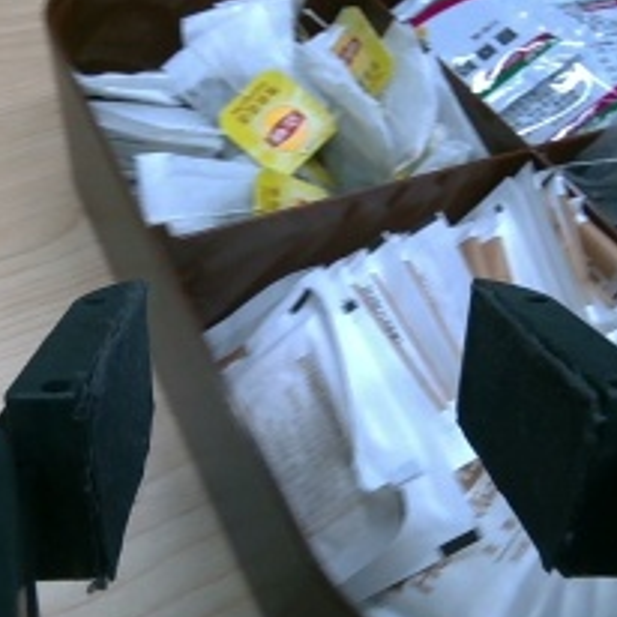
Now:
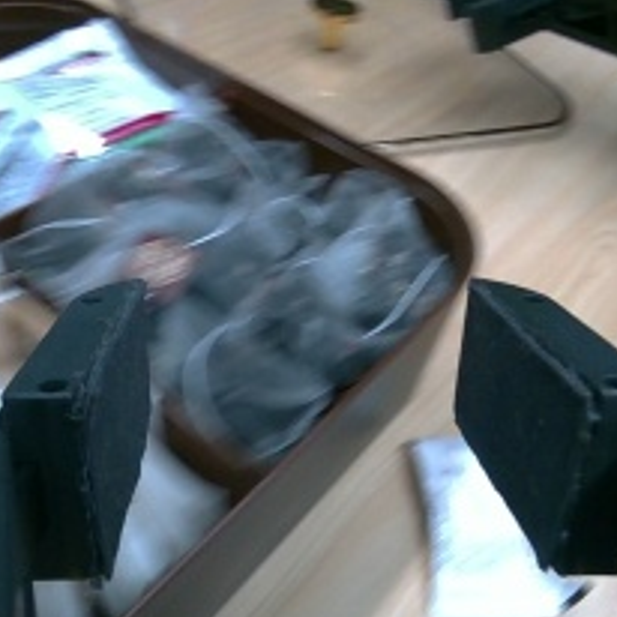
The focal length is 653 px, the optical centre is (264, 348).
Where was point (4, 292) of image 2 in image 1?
[578, 213]
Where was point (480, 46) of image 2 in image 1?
out of view
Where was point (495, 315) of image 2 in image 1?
on the gripper
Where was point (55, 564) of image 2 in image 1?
on the gripper
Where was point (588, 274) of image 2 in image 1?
out of view
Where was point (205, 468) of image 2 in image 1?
out of view
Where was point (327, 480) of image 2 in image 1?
out of view
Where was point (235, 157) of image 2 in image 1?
out of view
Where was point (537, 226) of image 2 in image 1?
out of view
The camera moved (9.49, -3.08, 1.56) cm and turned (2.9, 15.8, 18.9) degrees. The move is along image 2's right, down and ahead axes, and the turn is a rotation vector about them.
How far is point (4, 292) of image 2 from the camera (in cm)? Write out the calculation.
In image 1: (578, 213)
Lens distortion: small
Corrected for the turn = (578, 213) rotated by (-2.9, -15.8, -18.9) degrees = (330, 198)
Parallax in x = 330 - 4 = 326 px
Pixels from centre = 330 - 264 = 66 px
Depth = (focal length · move right - pixels from centre · move ahead) / parallax = (653 · 9.49 - 66 · 1.56) / 326 = (6196.97 - 102.96) / 326 = 6094.01 / 326 = 18.7 cm
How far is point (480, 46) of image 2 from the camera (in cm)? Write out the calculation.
In image 1: out of view, so can't triangulate
Depth ≈ 32.6 cm
